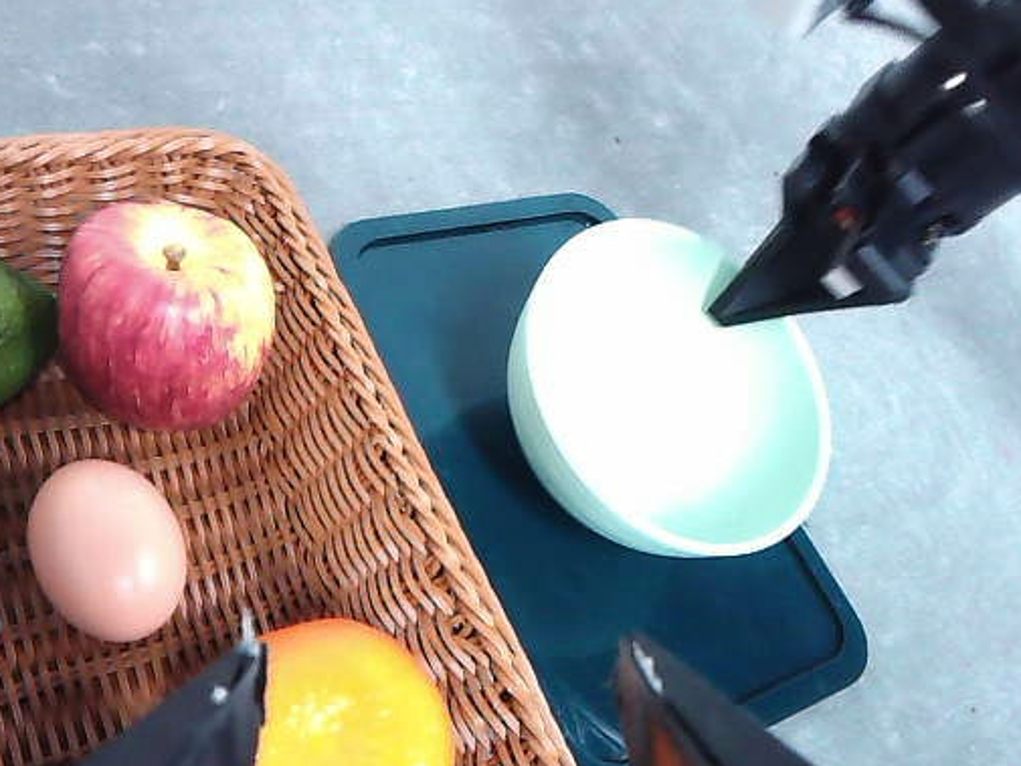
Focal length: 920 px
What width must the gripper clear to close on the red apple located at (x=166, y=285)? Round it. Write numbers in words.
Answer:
Seven centimetres.
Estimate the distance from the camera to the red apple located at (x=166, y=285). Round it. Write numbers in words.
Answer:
Twenty-nine centimetres.
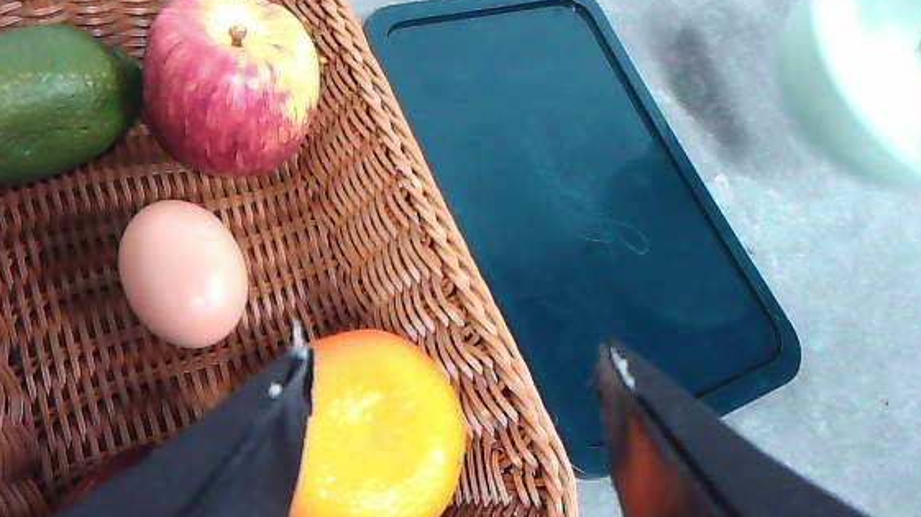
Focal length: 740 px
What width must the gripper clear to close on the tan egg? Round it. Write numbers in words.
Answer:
Six centimetres.
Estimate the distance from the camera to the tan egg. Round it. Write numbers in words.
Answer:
Twenty-seven centimetres.
